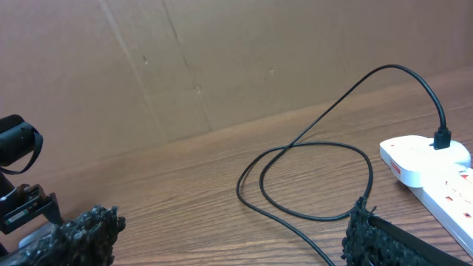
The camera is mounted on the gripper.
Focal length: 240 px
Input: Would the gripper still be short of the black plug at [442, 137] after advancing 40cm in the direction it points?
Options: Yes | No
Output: No
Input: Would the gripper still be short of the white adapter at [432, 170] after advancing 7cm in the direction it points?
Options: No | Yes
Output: Yes
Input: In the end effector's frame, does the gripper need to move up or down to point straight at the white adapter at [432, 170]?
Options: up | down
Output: down
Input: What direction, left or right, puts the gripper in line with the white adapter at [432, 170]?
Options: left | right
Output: right
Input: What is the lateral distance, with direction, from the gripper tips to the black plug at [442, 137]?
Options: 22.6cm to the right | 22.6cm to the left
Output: 22.6cm to the right
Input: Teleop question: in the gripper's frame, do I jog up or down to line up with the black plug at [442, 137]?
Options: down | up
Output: down
